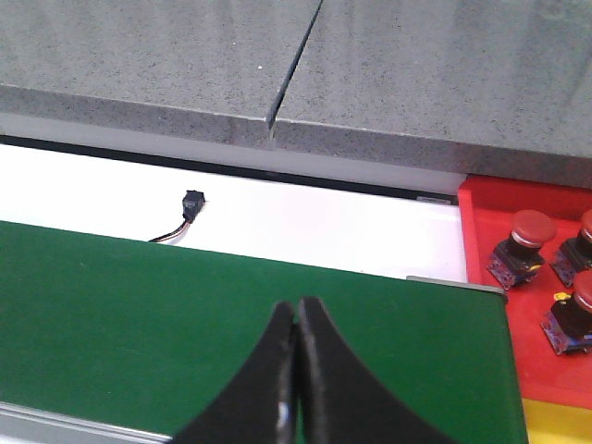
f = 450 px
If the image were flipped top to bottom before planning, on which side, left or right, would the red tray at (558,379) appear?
right
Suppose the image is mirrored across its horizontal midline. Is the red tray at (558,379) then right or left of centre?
right
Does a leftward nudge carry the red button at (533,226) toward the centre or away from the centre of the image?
toward the centre
